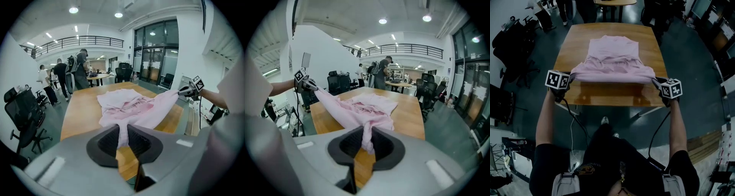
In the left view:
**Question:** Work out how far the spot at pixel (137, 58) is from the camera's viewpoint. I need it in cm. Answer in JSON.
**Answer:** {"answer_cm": 426.5}

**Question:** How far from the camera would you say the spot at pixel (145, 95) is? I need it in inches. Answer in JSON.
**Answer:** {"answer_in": 25.7}

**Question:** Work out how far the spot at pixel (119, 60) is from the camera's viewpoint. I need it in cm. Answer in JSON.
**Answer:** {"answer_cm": 569.9}

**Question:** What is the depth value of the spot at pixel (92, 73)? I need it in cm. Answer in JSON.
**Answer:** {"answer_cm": 181.8}

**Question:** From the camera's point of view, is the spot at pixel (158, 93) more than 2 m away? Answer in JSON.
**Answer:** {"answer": true}

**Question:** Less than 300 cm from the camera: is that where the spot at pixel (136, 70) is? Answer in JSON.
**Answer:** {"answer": false}

